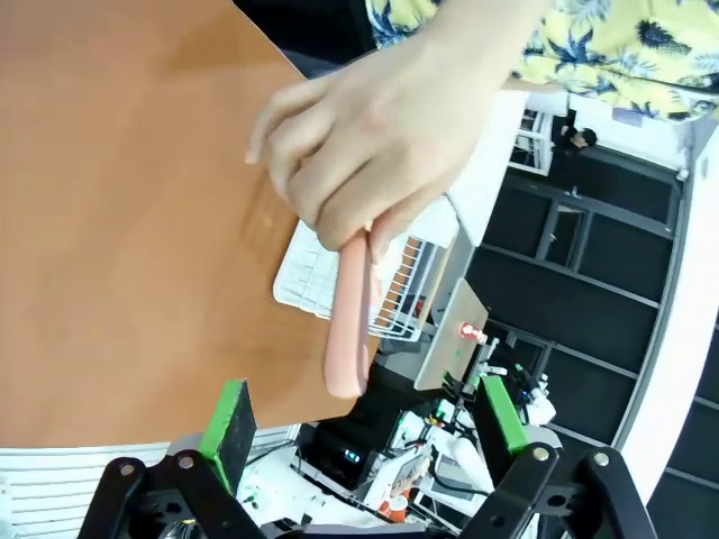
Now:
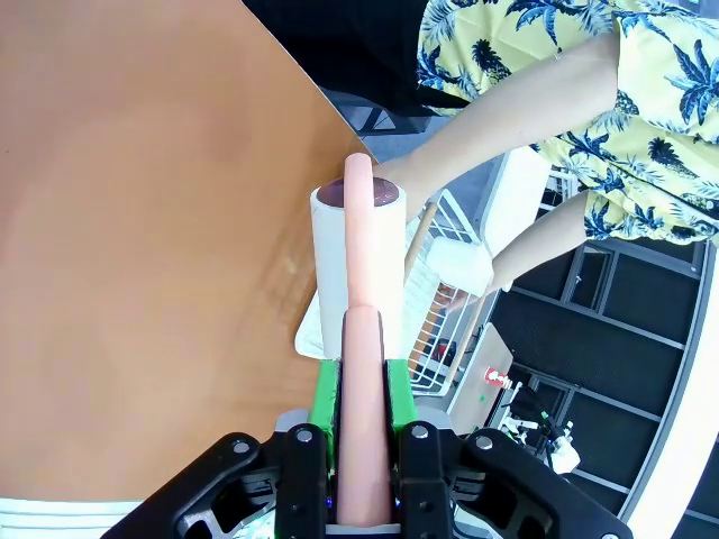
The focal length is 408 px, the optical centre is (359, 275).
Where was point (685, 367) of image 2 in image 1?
[661, 326]
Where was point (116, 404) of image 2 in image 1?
[116, 350]
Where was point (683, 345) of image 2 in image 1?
[658, 304]
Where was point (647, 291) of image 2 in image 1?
[622, 250]
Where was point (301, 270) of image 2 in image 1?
[276, 224]
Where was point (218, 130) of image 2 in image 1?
[200, 100]
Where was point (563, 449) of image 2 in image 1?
[538, 401]
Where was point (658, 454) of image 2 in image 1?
[636, 410]
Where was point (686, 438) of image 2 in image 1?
[664, 395]
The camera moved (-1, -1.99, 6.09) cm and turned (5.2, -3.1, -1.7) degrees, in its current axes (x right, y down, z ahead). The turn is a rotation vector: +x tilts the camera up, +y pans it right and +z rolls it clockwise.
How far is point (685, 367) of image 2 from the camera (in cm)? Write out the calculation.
Match in image 1: (661, 326)
Lens distortion: too large to triangulate
Depth by eye: about 353.5 cm
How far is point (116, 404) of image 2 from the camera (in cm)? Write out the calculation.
Match in image 1: (116, 350)
Lens distortion: too large to triangulate
Depth by eye: about 37.9 cm
